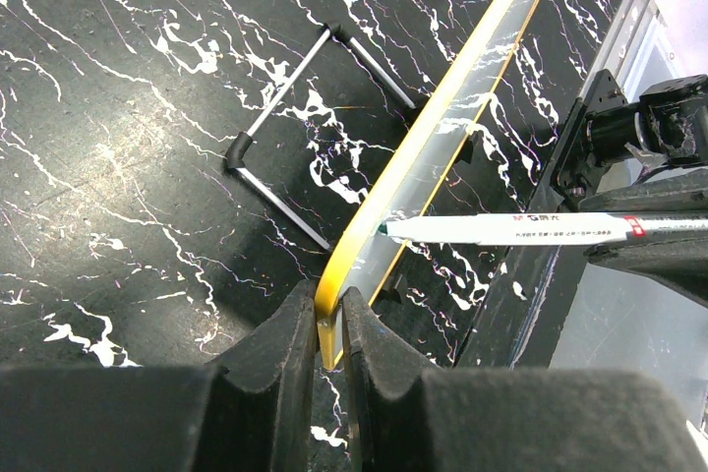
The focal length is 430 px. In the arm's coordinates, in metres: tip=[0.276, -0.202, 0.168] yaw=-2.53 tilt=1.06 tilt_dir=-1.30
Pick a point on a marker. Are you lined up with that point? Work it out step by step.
Marker: pixel (523, 228)
Going straight down, the gripper lands at: (210, 283)
Gap right in the picture ≈ 0.042 m
Gap up in the picture ≈ 0.020 m
Picture right, in the arm's axes = (cos(yaw), sin(yaw)) = (cos(-2.53), sin(-2.53)) = (-0.819, -0.574)
Picture up, in the arm's axes = (-sin(yaw), cos(yaw)) = (0.574, -0.819)
Move = gap right * picture right + gap up * picture up = 0.042 * (-0.819, -0.574) + 0.020 * (0.574, -0.819) = (-0.023, -0.040) m
Goal = tip + move = (0.276, -0.202) + (-0.023, -0.040) = (0.253, -0.242) m
Distance to move = sqrt((-0.023)^2 + (-0.040)^2) = 0.046 m
Lined up (within 0.02 m)? 0.046 >= 0.02, so no
